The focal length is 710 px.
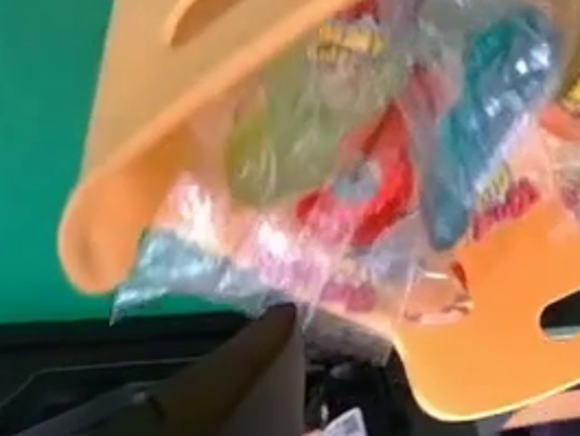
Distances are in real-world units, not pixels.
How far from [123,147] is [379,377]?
0.581 ft

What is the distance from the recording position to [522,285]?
189 millimetres

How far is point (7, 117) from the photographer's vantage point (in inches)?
6.27

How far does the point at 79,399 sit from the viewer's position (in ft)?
0.736

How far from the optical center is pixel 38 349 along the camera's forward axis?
226 millimetres

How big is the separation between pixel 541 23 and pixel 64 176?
0.117m

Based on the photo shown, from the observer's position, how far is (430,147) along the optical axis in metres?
0.119

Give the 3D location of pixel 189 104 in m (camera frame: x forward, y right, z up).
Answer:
(0.083, -0.011, 0.013)

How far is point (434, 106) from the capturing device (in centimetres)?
11.4

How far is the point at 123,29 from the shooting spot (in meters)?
0.107

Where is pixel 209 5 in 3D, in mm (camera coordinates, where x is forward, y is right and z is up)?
(100, -11, 29)

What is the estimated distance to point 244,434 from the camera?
0.073m

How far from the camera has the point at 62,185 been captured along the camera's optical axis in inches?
7.04

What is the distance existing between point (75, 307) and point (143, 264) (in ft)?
0.375

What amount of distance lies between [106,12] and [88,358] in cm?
12.3

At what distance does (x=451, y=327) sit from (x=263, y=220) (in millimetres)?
91

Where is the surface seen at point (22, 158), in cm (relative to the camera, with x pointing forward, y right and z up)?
(17.0, -6.0, 1.3)
